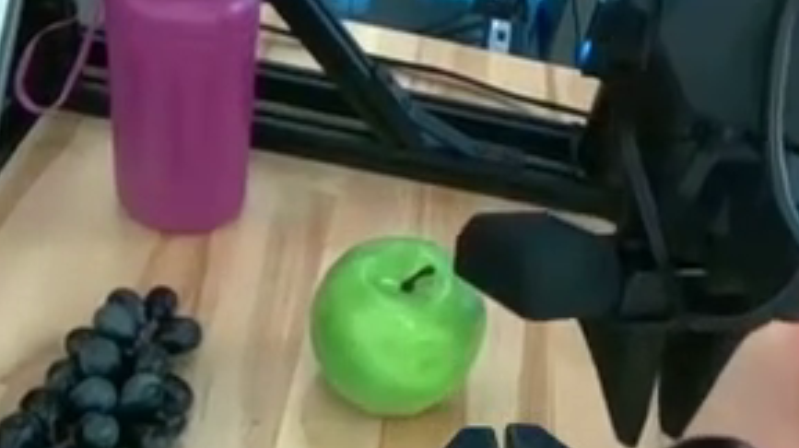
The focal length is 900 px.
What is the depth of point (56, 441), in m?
0.354
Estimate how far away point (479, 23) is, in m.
2.316
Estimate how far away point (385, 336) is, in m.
0.387
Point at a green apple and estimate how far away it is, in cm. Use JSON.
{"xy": [396, 319], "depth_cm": 38.8}
